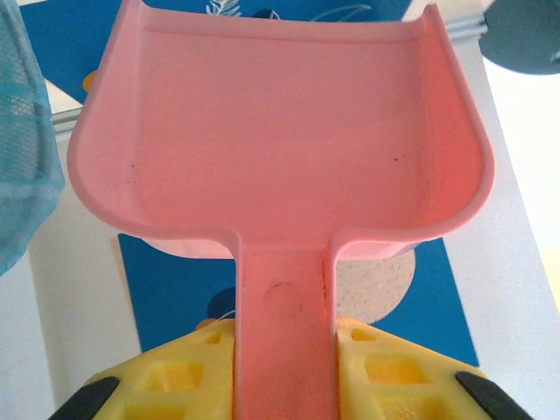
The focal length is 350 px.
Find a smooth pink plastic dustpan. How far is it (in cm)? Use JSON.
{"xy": [292, 143], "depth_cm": 14.8}
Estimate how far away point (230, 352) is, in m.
0.08
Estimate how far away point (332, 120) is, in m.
0.15
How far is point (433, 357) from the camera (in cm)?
7.2
